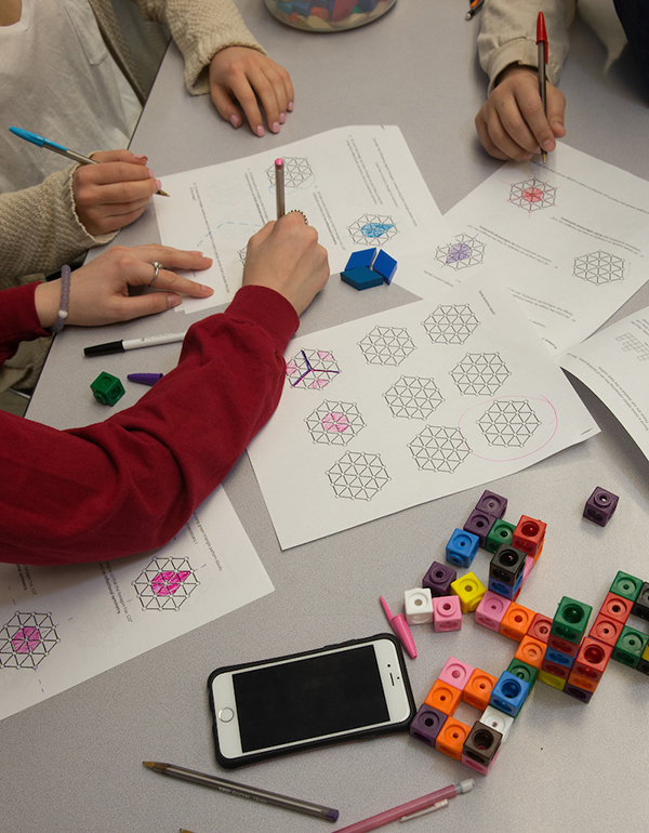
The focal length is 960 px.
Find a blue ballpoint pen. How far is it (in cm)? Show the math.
Pixel: (58, 149)
Edge pixels: (10, 128), (168, 196)
Size in the image = √((168 - 10)² + (196 - 128)²) = 172 px
True size ≈ 16.0 cm
Distance from the camera = focal length × true size / size in the image = 960 × 16.0 / 172 = 89.3 cm
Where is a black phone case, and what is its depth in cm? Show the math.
Pixel: (309, 743)
Edge pixels: (212, 732), (409, 681)
Size in the image = √((409 - 212)² + (732 - 681)²) = 203 px
True size ≈ 13.7 cm
Distance from the camera = focal length × true size / size in the image = 960 × 13.7 / 203 = 64.8 cm
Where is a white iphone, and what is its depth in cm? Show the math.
Pixel: (309, 699)
Edge pixels: (214, 723), (407, 677)
Size in the image = √((407 - 214)² + (723 - 677)²) = 198 px
True size ≈ 13.6 cm
Distance from the camera = focal length × true size / size in the image = 960 × 13.6 / 198 = 65.9 cm
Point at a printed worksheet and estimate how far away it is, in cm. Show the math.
Pixel: (411, 410)
Edge pixels: (255, 472), (551, 358)
Size in the image = √((551 - 255)² + (472 - 358)²) = 317 px
True size ≈ 25.8 cm
Distance from the camera = focal length × true size / size in the image = 960 × 25.8 / 317 = 78.1 cm
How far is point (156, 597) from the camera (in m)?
0.72
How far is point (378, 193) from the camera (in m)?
0.95
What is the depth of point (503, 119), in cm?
93.5
